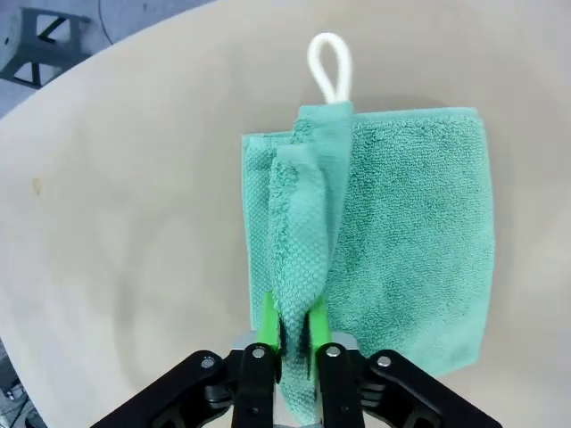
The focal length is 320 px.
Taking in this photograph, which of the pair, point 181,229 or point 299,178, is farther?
point 181,229

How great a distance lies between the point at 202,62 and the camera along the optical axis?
21.7 cm

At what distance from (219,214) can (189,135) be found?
0.06 meters

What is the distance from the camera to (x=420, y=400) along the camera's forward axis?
79mm

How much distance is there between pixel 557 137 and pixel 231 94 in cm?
24.7

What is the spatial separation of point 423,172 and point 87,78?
0.955 ft

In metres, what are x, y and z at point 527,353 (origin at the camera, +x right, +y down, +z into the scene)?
(0.211, 0.115, 0.211)

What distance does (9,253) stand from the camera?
1.041ft

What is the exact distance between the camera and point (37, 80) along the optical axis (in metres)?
1.15

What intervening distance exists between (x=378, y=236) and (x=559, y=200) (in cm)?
15.5

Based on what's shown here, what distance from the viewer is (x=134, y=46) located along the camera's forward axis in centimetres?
22.4

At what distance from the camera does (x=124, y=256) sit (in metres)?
0.27

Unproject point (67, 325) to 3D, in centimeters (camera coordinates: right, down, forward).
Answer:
(-26.7, 12.5, 31.3)

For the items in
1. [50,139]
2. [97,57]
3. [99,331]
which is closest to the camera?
[97,57]

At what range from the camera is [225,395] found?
9.3 cm

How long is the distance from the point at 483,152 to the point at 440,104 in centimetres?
4.4

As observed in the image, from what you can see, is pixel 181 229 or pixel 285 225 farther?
pixel 181 229

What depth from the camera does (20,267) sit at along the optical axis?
31.6 centimetres

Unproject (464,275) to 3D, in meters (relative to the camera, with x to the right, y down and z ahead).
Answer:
(0.113, 0.034, 0.184)

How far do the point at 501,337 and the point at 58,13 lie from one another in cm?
179.5

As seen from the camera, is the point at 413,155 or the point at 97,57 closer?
the point at 413,155

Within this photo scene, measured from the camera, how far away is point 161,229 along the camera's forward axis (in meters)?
0.25

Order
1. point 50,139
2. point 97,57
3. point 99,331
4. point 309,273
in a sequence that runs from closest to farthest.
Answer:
point 309,273 < point 97,57 < point 50,139 < point 99,331
